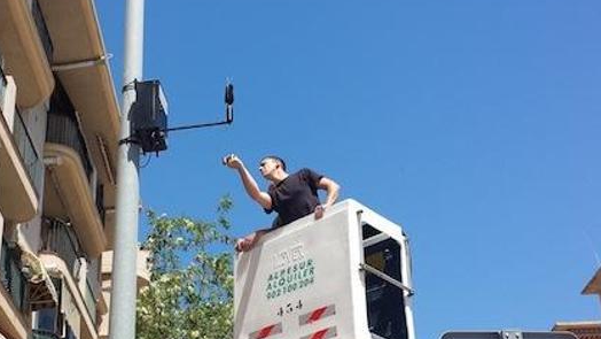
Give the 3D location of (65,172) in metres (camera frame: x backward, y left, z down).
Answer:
(-22.13, 5.37, 0.08)

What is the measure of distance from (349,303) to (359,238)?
0.49 meters

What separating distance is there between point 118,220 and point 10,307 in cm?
951

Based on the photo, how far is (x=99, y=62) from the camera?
22.5 metres

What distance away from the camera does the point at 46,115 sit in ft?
72.7

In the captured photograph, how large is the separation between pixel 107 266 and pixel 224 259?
26.5ft

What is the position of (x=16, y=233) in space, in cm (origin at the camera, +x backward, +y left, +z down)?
(-1887, 556, 126)

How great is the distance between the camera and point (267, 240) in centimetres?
707

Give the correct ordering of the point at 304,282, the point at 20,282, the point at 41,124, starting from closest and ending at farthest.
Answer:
the point at 304,282 → the point at 20,282 → the point at 41,124

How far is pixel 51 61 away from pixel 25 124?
2.31 meters

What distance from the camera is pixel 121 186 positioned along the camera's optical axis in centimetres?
784

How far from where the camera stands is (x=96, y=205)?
26.6 meters

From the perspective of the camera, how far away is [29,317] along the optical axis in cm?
1867

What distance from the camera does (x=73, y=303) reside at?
22273 millimetres

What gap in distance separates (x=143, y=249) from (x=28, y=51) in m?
7.72

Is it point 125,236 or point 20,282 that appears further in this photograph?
point 20,282

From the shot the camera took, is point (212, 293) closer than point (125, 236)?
No

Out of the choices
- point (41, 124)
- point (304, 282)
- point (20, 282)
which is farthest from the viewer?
point (41, 124)

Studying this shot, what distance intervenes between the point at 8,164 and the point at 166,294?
6395 mm

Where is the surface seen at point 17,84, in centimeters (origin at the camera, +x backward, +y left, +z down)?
(-1903, 558, -168)

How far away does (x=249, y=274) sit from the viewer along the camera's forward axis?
23.2ft

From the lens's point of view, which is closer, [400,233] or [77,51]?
[400,233]

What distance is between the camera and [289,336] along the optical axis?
21.3ft
